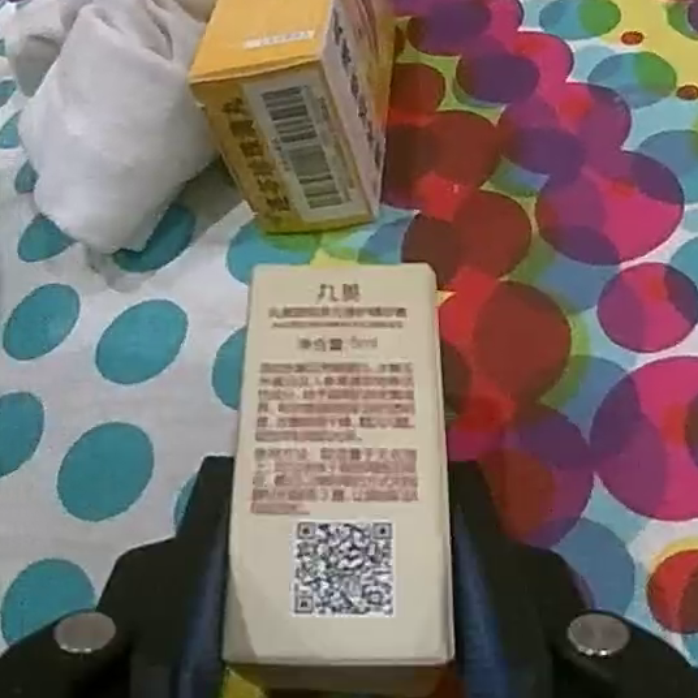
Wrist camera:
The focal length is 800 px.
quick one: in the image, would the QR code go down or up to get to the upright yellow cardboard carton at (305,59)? up
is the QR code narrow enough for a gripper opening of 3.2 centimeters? yes
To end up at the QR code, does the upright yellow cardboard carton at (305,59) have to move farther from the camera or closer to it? closer
